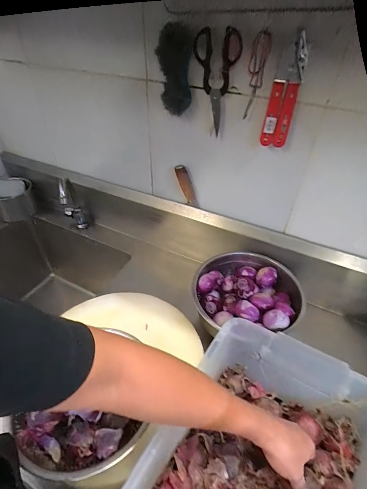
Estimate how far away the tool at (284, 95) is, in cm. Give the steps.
Opposite edges: (302, 28), (270, 145)
Actual span parallel to the image plane ≈ 23.2 cm
Apparent span = √((302 − 270)² + (145 − 28)²) = 121 px
Focal length ≈ 280 px
Depth = focal length × actual span / apparent span = 280 × 23.2 / 121 = 53.7 cm
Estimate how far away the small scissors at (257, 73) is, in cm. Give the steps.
Opposite edges: (265, 28), (245, 118)
Actual span parallel to the image plane ≈ 18.3 cm
Apparent span = √((265 − 245)² + (118 − 28)²) = 92 px
Depth = focal length × actual span / apparent span = 280 × 18.3 / 92 = 55.7 cm
